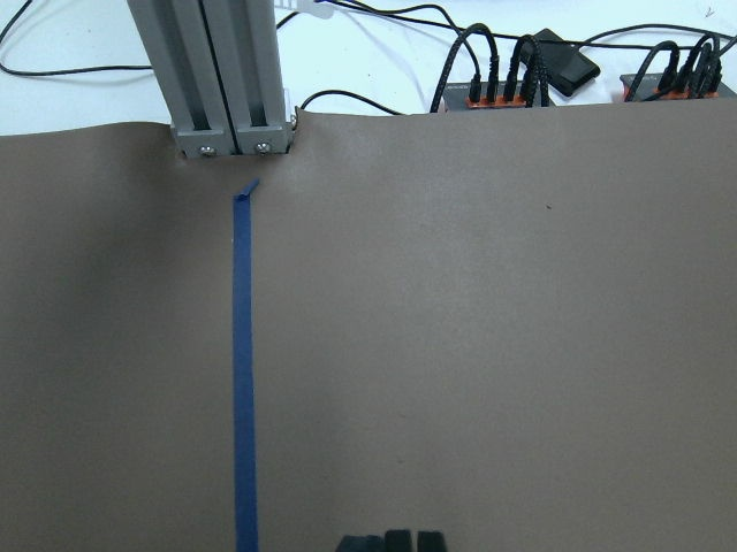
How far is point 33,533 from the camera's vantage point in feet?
0.77

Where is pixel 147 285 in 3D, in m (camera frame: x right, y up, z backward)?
(-0.120, -0.006, -0.288)

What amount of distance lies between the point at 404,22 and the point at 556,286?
366 mm

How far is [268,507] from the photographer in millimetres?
245

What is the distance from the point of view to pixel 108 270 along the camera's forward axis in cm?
29.0

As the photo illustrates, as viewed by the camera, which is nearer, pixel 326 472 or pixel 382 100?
pixel 326 472

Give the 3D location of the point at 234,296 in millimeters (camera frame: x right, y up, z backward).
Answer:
(-73, -12, -288)

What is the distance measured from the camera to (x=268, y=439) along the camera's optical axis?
0.845 feet

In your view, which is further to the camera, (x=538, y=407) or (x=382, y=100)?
(x=382, y=100)

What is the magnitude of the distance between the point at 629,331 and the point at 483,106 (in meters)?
0.24

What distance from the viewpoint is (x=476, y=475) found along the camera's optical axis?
257 millimetres

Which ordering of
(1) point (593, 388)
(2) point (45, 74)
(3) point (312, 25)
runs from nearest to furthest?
(1) point (593, 388)
(2) point (45, 74)
(3) point (312, 25)

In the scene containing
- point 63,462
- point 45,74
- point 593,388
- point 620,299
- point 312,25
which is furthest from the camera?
point 312,25

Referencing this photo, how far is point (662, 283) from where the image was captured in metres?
0.31

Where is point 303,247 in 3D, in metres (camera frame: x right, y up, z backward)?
(-0.038, 0.015, -0.304)

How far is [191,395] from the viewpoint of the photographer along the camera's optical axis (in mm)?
264

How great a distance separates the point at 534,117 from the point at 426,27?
0.802 ft

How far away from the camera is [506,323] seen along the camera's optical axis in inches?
11.50

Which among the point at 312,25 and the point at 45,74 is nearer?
the point at 45,74

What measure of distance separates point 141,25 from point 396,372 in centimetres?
20.9

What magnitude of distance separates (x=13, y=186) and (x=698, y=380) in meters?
0.40

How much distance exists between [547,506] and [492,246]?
14.1 centimetres

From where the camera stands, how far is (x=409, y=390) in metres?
0.27
